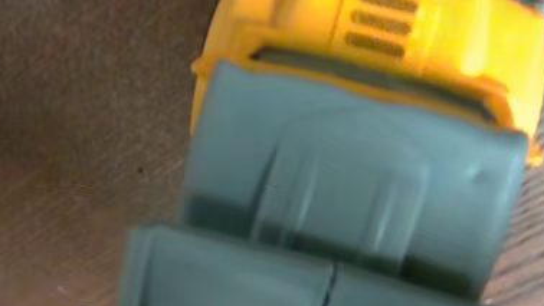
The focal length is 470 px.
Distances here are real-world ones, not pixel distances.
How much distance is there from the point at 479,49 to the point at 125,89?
3.65 inches

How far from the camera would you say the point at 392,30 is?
6.8 centimetres

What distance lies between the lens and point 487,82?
0.067 m

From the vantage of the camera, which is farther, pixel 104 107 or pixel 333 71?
pixel 104 107

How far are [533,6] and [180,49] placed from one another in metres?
0.080

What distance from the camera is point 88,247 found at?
14.9cm

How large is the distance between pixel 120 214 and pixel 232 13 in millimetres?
88

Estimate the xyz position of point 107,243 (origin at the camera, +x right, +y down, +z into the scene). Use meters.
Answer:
(-0.052, 0.029, 0.147)

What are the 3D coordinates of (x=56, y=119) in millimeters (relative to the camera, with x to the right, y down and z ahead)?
(-62, -10, 135)

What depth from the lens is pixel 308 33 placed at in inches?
2.74

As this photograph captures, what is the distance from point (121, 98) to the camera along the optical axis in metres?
0.129

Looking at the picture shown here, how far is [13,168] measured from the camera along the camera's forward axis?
144 millimetres

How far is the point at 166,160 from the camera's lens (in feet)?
0.438

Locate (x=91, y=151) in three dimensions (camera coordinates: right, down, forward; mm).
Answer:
(-53, 0, 137)

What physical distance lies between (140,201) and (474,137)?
0.108m

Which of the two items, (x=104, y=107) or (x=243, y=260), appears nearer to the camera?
(x=243, y=260)

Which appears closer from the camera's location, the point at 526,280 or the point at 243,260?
the point at 243,260

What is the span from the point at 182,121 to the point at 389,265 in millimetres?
86

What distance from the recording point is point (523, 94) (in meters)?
0.070

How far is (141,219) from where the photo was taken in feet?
0.466
